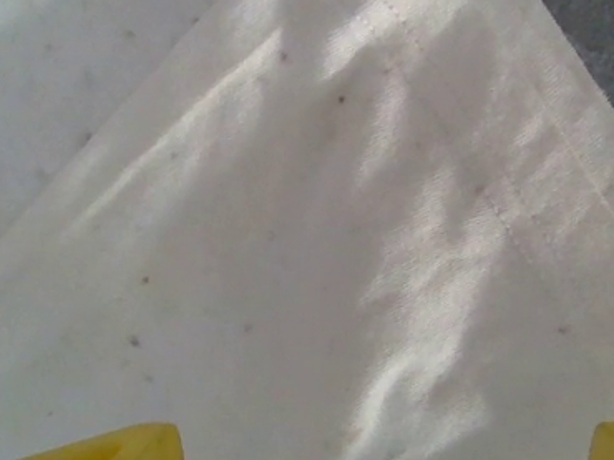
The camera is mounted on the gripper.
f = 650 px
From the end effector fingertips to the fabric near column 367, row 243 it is 57 millimetres.
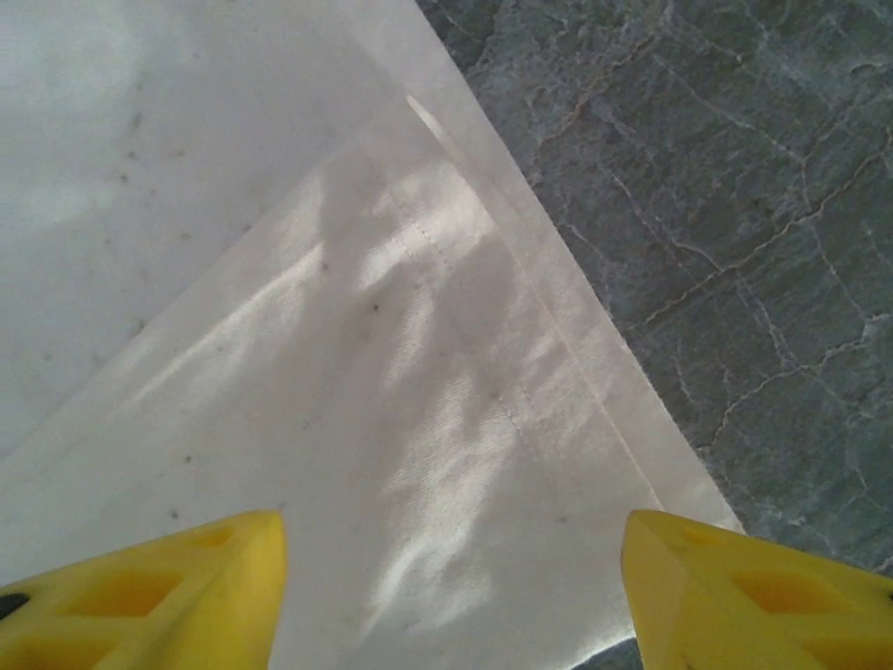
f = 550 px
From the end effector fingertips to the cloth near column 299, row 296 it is 68 millimetres.
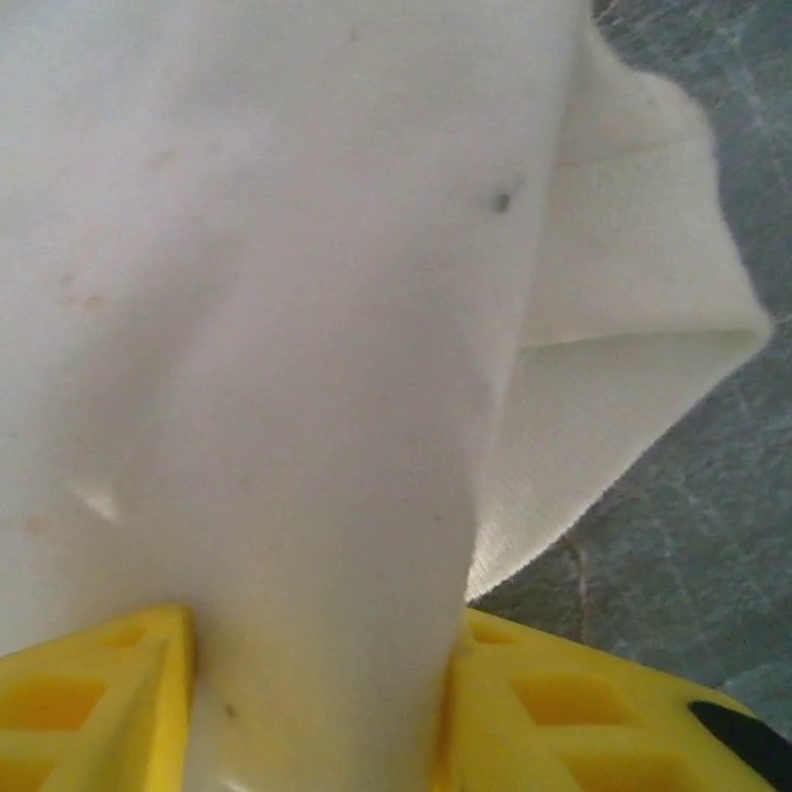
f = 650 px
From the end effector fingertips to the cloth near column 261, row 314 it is 47 millimetres.
